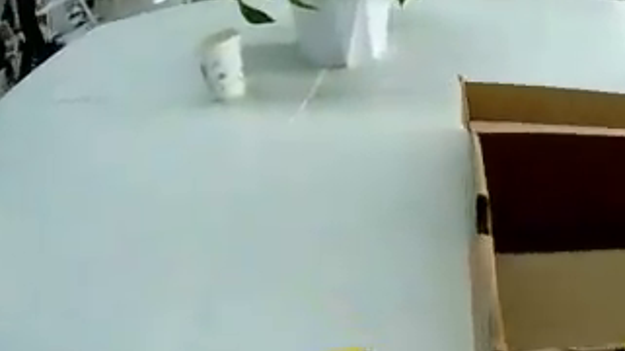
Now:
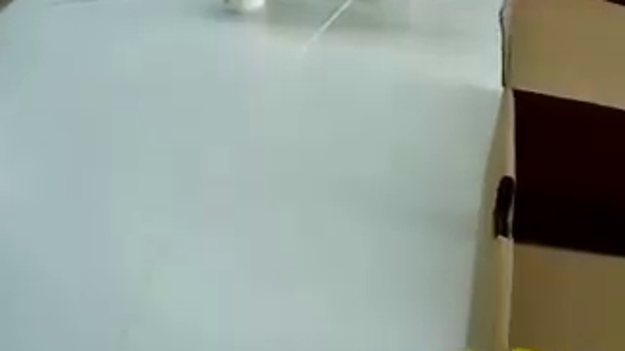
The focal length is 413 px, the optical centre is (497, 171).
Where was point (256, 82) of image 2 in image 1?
[253, 159]
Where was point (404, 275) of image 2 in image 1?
[408, 294]
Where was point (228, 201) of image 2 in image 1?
[250, 259]
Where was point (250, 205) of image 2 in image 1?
[270, 259]
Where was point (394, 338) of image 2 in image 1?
[408, 343]
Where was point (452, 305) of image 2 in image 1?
[452, 310]
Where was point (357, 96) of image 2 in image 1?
[343, 158]
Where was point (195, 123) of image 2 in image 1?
[207, 200]
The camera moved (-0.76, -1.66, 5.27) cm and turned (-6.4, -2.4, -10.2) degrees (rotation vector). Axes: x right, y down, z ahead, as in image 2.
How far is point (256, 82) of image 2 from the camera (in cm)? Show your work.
Same point in image 1: (253, 159)
Lens distortion: too large to triangulate
Estimated depth ≈ 31.2 cm
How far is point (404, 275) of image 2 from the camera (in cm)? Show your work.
Same point in image 1: (408, 294)
Lens distortion: small
With the camera's turn undone = (408, 294) rotated by (6.4, 2.4, 10.2) degrees = (412, 229)
Disparity in y = 229 - 275 = -46 px
Pixels from centre = 229 - 171 = 58 px
Depth = (focal length * move down - pixels from centre * move ahead) / disparity = (413 * (-1.66) - 58 * 5.27) / (-46) = (-685.58 - 305.66) / (-46) = -991.24 / (-46) = 21.5 cm
